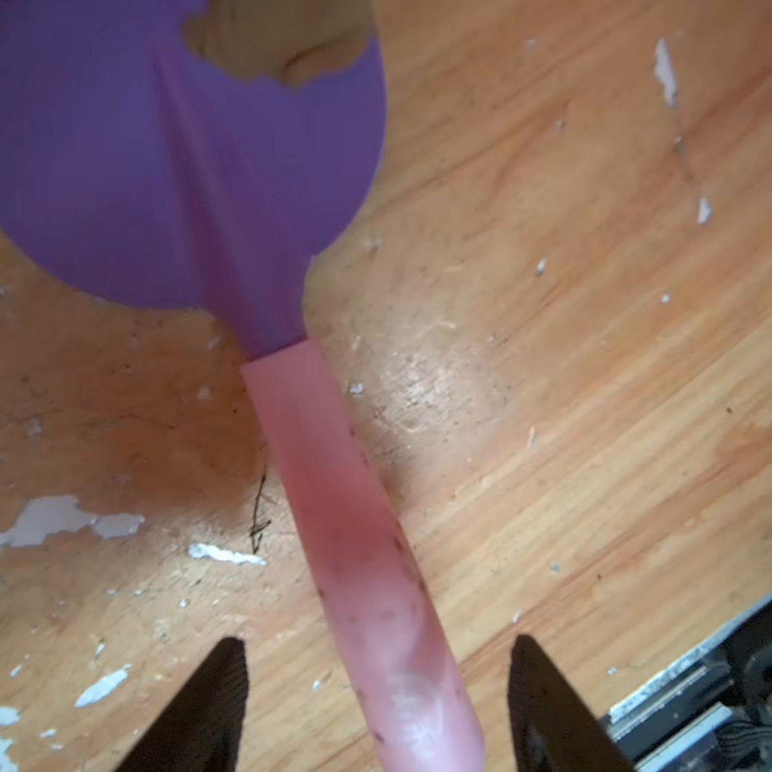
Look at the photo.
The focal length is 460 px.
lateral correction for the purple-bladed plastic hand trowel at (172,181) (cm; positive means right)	-3.6
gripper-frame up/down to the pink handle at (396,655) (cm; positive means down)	-0.2
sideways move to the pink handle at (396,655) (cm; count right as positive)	+0.5
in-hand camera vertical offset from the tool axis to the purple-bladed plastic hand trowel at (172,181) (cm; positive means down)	-8.3
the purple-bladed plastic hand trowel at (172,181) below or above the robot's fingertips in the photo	above
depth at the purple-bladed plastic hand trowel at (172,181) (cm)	8.4
